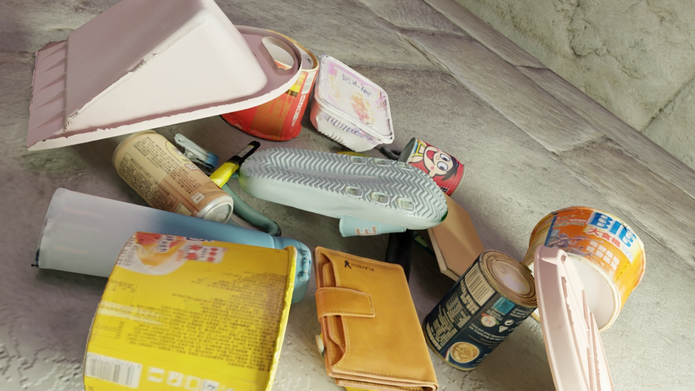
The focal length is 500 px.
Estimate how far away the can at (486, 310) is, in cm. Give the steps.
Edges: (522, 264), (440, 358)
Real size across the line of sight ≈ 13.0 cm
Size in pixels = √((522 − 440)² + (358 − 264)²) = 125 px
Depth = focal length × real size ÷ size in pixels = 500 × 13.0 ÷ 125 = 52.0 cm
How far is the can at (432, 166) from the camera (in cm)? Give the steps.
Edges: (406, 144), (460, 182)
Real size across the line of sight ≈ 10.4 cm
Size in pixels = √((460 − 406)² + (182 − 144)²) = 66 px
Depth = focal length × real size ÷ size in pixels = 500 × 10.4 ÷ 66 = 78.8 cm
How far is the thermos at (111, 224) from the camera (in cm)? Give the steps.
Edges: (42, 225), (308, 283)
Real size across the line of sight ≈ 23.3 cm
Size in pixels = √((308 − 42)² + (283 − 225)²) = 272 px
Depth = focal length × real size ÷ size in pixels = 500 × 23.3 ÷ 272 = 42.8 cm
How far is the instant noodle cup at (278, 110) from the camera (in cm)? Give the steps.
Edges: (297, 41), (254, 136)
Real size across the line of sight ≈ 14.8 cm
Size in pixels = √((297 − 254)² + (136 − 41)²) = 104 px
Depth = focal length × real size ÷ size in pixels = 500 × 14.8 ÷ 104 = 71.2 cm
